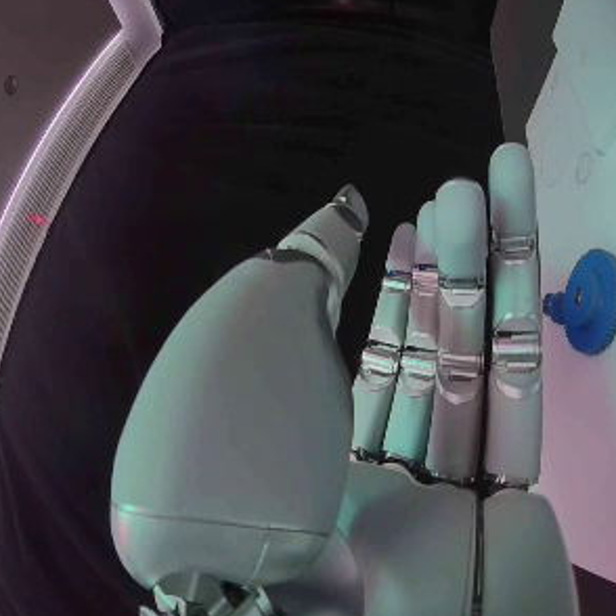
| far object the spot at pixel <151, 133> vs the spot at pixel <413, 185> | the spot at pixel <151, 133> |
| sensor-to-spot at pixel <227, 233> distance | 81.2 centimeters |
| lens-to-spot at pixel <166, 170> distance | 92.2 centimeters |
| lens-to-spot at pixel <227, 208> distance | 83.1 centimeters |
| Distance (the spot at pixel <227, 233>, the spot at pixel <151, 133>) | 59.9 centimeters |
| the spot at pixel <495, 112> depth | 72.6 centimeters |
